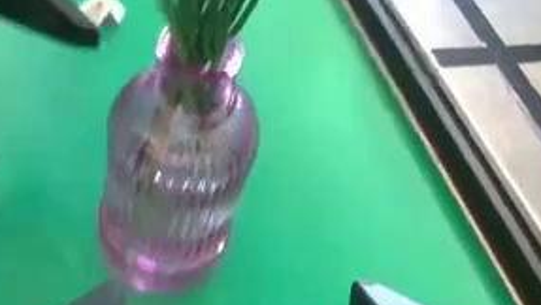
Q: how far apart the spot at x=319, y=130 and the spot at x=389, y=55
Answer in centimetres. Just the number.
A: 8.7
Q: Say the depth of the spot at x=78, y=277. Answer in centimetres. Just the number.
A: 28.1
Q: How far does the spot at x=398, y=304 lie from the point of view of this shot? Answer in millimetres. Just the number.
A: 97
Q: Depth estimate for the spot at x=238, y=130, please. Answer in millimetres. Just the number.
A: 225
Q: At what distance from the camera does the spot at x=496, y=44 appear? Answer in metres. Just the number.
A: 1.943
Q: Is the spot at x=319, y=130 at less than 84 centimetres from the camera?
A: Yes.
